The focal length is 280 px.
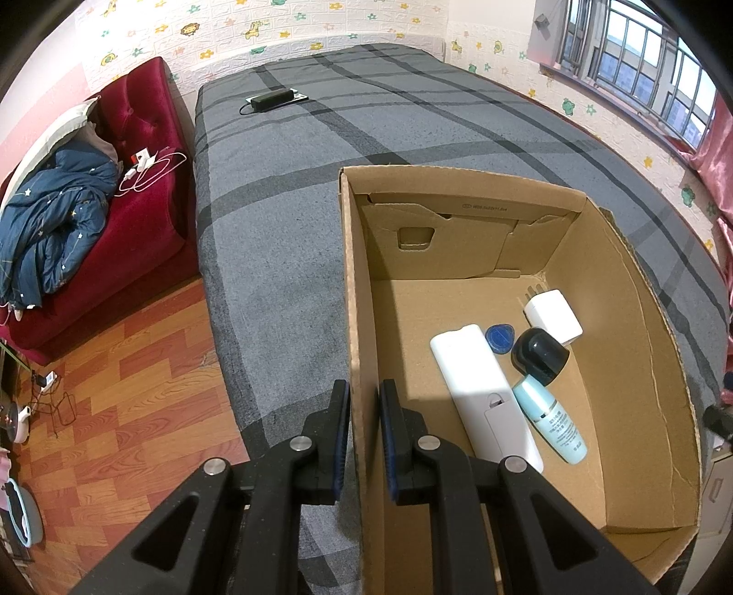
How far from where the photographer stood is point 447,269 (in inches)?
9.76

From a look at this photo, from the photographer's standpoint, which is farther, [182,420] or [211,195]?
[182,420]

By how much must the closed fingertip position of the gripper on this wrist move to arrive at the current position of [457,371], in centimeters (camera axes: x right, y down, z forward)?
(7.1, 0.6, 6.6)

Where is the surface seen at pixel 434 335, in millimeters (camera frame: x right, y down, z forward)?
(61, 16, 229)

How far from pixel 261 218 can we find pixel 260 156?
0.617ft

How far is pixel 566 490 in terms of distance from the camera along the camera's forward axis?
5.79 inches

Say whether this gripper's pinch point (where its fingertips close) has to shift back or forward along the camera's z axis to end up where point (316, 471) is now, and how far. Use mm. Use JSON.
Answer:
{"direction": "back", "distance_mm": 59}

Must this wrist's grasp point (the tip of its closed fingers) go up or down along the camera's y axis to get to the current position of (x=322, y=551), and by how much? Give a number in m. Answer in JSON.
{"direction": "down", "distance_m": 0.130}

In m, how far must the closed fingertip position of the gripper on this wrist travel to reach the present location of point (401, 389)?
0.082

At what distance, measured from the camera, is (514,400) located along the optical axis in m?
0.180

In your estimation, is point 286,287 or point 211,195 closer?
point 286,287

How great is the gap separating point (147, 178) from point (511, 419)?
4.180 ft

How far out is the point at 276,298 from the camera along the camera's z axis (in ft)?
0.819

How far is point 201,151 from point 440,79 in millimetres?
901

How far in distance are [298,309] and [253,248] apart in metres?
0.102

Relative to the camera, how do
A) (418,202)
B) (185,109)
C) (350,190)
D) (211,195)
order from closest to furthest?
(350,190) → (418,202) → (211,195) → (185,109)

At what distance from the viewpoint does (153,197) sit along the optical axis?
705mm

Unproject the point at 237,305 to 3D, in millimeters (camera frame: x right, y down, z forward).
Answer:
(-118, -11, 250)

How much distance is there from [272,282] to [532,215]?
0.244 metres

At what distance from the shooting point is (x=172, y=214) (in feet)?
2.411

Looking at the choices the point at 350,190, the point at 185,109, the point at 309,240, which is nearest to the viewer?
the point at 350,190

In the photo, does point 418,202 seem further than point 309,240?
No

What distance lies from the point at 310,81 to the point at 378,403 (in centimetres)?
111.2

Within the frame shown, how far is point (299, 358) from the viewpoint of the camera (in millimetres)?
218

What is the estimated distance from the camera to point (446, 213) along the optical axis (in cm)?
19.8

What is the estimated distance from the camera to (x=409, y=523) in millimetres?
150

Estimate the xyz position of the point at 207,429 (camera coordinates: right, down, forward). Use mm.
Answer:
(-466, 340, 711)
